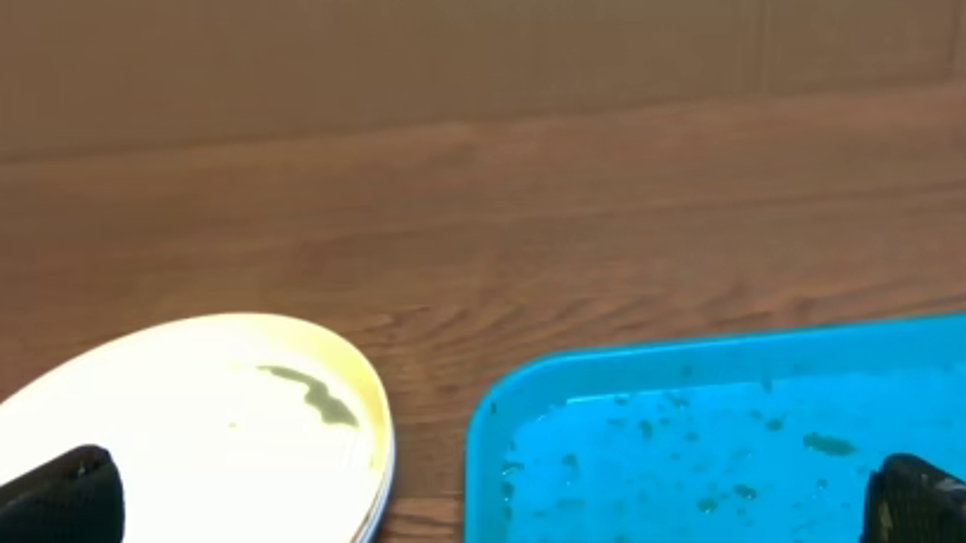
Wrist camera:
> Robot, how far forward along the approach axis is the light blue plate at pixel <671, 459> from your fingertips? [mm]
158 millimetres or so.
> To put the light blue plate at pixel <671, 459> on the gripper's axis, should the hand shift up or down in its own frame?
Move the gripper down.
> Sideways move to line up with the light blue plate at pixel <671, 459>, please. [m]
0.070 metres to the right or so.
